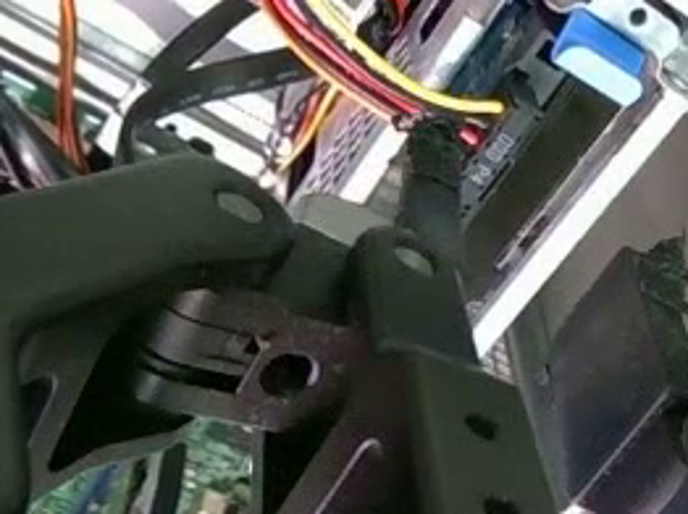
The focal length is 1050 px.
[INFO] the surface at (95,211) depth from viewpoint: 0.098 m
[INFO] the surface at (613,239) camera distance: 0.316 m
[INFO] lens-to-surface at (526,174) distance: 0.201 m
